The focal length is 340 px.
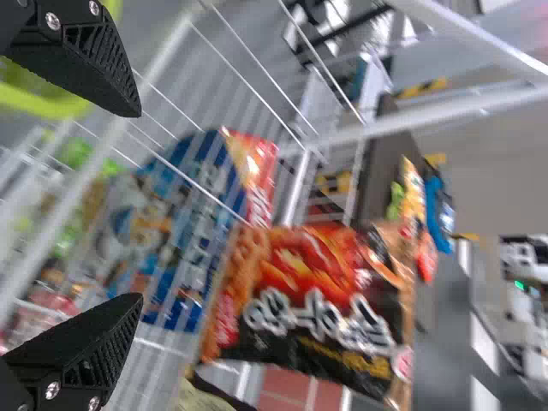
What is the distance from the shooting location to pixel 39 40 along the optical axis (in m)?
0.098

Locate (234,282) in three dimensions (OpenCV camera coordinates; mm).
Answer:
(-45, 82, 346)

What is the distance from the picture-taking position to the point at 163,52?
1.144ft

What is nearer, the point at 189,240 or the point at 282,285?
the point at 282,285

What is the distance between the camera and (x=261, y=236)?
372 mm

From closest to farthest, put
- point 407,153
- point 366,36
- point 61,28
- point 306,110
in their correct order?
point 61,28
point 407,153
point 306,110
point 366,36

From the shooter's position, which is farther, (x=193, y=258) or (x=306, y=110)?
(x=306, y=110)

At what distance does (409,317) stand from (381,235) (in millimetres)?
77

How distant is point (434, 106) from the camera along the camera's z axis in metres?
0.416

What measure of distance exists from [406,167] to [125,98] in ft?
4.202

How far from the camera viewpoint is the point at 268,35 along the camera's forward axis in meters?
2.010

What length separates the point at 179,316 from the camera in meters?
0.400

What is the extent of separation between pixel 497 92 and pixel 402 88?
196.5 centimetres

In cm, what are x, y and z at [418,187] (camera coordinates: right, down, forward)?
(55.0, -6.5, 131.9)

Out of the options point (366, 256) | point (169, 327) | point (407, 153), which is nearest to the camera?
point (366, 256)

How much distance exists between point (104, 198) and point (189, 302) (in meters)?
0.222

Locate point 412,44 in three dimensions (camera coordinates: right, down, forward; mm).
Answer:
(970, -1154, 2415)

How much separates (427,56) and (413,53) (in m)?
0.158

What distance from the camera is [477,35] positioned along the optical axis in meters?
0.322

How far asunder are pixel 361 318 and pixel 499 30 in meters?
2.214

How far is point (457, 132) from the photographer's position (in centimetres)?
175.3

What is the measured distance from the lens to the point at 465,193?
6.249ft

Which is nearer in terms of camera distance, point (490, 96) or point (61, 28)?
point (61, 28)
